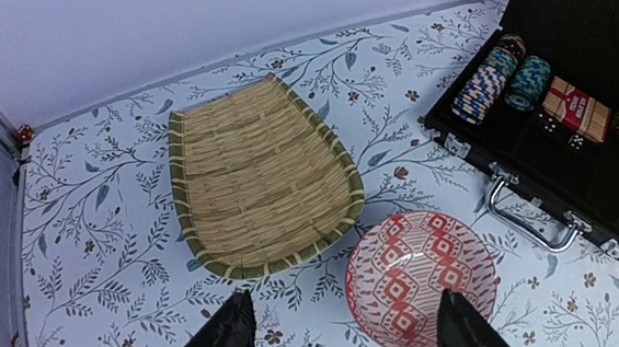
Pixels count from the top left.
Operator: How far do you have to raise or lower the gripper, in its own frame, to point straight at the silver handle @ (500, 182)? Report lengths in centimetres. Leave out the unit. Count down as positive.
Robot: 11.9
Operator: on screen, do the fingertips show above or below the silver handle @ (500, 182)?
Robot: below
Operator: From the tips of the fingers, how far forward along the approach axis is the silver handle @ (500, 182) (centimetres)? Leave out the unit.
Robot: 23.1
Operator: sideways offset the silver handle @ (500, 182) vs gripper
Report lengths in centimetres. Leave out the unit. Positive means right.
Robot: 15.5
